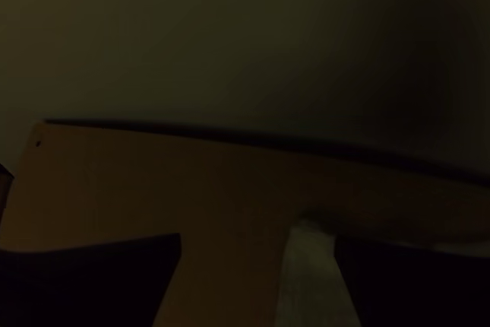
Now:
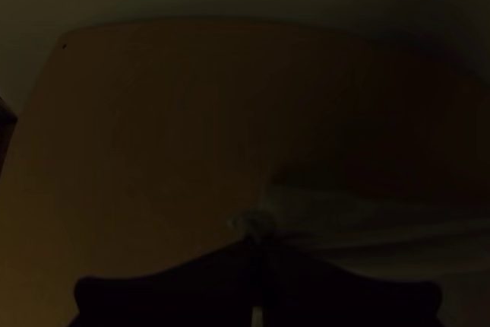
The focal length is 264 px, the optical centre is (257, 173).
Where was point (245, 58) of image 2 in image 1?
[241, 202]
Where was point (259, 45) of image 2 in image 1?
[259, 180]
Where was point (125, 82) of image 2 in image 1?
[106, 219]
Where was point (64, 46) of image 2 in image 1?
[38, 141]
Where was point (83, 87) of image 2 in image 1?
[61, 213]
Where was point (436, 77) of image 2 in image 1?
[451, 196]
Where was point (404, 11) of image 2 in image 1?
[431, 126]
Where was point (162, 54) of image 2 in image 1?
[145, 185]
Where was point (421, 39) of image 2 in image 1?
[441, 150]
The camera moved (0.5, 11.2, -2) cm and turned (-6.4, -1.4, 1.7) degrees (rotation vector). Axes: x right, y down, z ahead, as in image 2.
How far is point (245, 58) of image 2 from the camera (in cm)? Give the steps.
In image 1: (241, 202)
Lens distortion: too large to triangulate
Depth by eye: about 24.0 cm
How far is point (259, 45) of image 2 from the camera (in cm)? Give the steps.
In image 1: (259, 180)
Lens distortion: too large to triangulate
Depth by eye: about 24.7 cm
